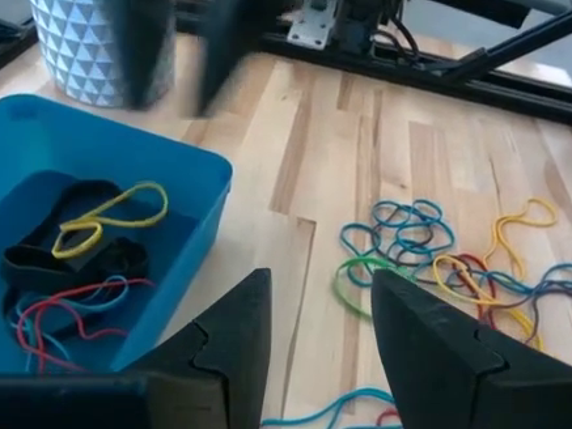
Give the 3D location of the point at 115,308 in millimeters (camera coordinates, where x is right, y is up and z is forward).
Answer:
(-112, -62, 279)

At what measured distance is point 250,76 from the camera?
1.697ft

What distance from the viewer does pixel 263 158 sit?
0.415m

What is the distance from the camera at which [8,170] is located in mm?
330

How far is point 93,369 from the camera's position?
0.255m

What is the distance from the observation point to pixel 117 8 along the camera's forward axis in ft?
0.616

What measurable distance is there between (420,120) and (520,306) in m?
0.252

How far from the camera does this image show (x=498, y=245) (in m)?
0.384

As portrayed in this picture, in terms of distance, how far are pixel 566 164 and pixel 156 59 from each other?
48.8 centimetres

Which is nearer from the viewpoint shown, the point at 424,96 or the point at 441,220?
the point at 441,220

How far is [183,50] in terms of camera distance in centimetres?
53.0

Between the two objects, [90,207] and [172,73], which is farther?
[172,73]

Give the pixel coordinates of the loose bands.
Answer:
(465, 262)

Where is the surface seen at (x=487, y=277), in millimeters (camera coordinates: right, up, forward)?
(169, -53, 354)

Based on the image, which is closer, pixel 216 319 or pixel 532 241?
pixel 216 319

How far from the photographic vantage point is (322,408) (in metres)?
0.262

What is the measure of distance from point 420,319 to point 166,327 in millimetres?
237

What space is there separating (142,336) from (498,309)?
268 millimetres
